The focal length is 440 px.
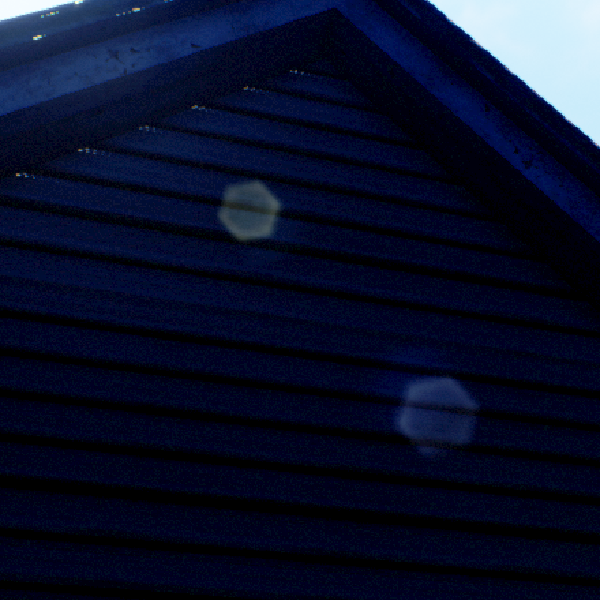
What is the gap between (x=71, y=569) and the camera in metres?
1.71

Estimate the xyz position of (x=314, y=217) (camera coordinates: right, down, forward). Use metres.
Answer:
(0.08, -0.44, 2.31)

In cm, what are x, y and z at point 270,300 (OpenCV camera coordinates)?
(-14, 0, 214)

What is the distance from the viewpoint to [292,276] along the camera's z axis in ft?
7.18

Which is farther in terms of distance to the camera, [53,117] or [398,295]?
[398,295]

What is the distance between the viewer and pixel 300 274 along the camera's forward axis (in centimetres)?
220

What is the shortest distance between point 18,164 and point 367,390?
199cm

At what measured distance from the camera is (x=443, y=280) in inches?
89.0

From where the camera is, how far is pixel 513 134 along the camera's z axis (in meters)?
1.96

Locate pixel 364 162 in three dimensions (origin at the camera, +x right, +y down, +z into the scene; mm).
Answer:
(376, -780, 2459)

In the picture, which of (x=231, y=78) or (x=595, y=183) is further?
(x=231, y=78)

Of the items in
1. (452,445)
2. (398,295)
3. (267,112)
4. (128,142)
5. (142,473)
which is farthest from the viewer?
(267,112)

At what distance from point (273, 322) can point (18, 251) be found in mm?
1210

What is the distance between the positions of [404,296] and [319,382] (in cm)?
63

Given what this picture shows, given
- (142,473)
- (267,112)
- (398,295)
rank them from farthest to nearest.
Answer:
1. (267,112)
2. (398,295)
3. (142,473)

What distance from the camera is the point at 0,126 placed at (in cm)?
177

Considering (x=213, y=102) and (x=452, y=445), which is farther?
(x=213, y=102)

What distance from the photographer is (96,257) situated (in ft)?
6.98

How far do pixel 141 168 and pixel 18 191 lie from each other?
1.87 ft

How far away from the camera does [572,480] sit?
1978mm

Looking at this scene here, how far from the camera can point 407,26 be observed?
6.88 ft

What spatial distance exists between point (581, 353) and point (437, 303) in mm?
814

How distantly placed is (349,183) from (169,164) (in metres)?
0.96
